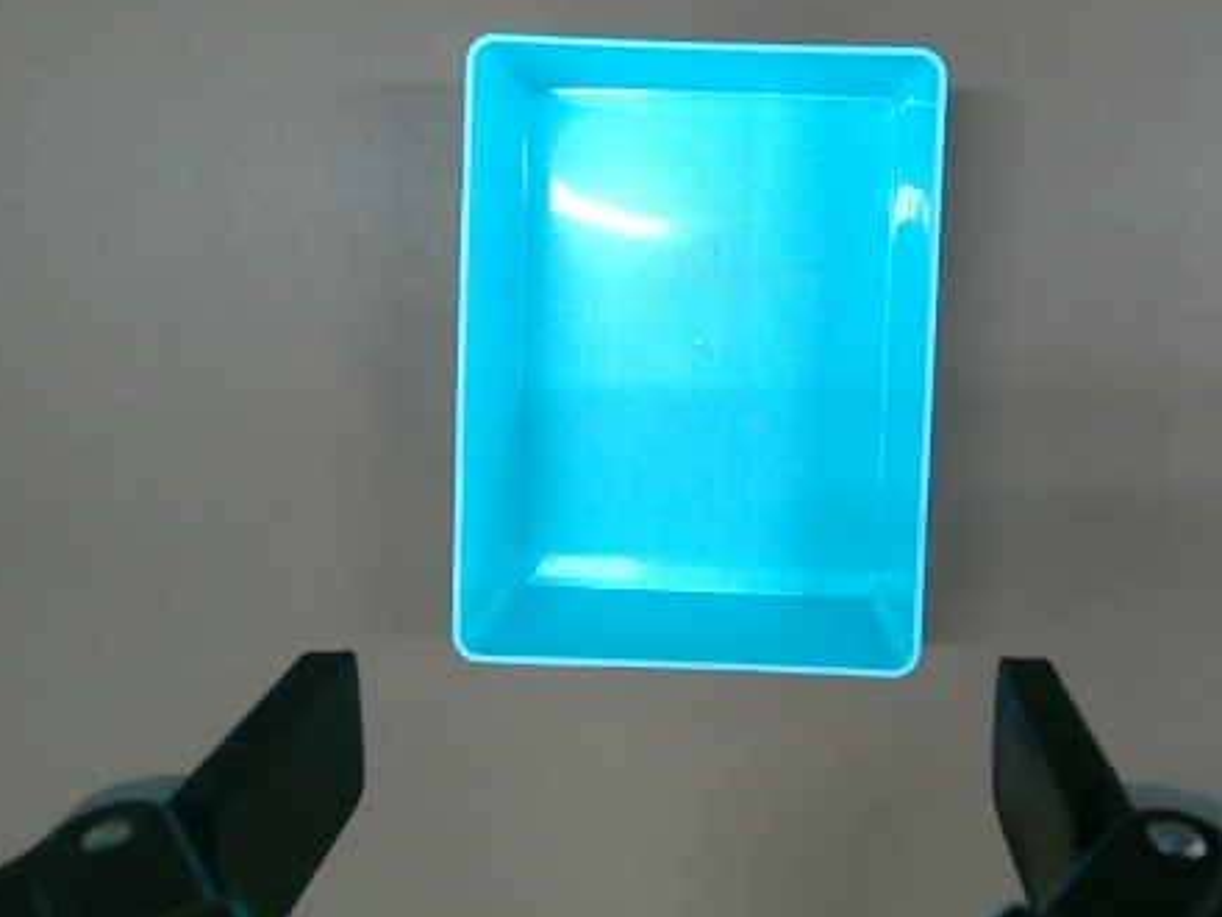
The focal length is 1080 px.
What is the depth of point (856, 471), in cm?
64.9
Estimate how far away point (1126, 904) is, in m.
0.10
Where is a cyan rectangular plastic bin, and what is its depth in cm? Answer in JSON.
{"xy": [695, 284], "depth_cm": 64.5}
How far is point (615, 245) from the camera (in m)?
0.64
